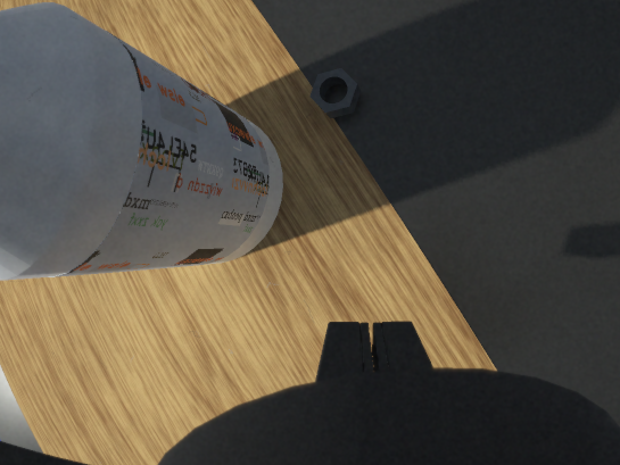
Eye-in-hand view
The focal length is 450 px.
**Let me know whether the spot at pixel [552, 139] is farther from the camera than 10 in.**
No

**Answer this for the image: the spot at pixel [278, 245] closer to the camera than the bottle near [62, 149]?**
No

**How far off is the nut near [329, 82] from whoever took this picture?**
About 16.4 cm

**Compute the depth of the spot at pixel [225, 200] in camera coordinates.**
About 12.9 cm

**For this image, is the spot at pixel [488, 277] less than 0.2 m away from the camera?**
Yes

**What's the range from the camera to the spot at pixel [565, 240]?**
About 14.3 cm

